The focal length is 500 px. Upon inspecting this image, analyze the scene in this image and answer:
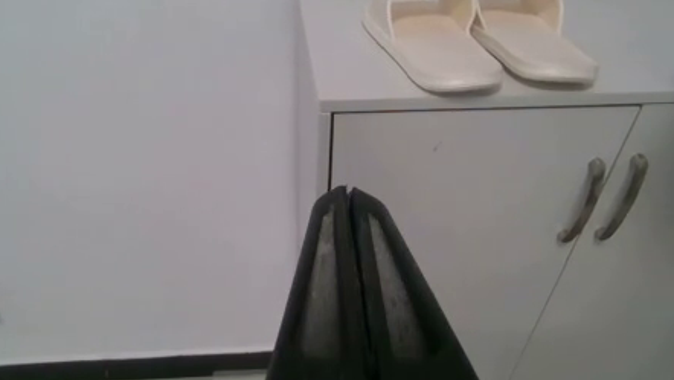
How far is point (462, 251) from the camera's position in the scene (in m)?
0.507

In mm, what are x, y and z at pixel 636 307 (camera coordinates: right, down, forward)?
(361, 142, 607)

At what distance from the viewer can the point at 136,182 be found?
746 millimetres

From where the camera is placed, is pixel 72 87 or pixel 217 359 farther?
pixel 217 359

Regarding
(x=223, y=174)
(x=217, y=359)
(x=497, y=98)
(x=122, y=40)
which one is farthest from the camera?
(x=217, y=359)

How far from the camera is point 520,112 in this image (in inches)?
16.55

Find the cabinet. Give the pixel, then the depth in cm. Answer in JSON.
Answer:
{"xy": [432, 159], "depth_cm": 43.1}

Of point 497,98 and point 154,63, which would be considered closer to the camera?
point 497,98

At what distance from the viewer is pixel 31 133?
67.6 cm

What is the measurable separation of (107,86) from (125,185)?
6.35 inches

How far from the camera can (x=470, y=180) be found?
453 millimetres

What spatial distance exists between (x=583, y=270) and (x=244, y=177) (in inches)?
18.85

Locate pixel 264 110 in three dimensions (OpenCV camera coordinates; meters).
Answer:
(-0.104, -0.111, 0.707)

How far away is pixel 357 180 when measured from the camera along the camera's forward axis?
0.429m

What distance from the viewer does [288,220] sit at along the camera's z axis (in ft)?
2.619

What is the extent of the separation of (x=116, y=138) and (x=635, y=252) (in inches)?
26.41

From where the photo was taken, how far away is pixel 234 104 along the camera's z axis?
0.696 m

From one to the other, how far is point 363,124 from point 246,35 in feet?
1.052
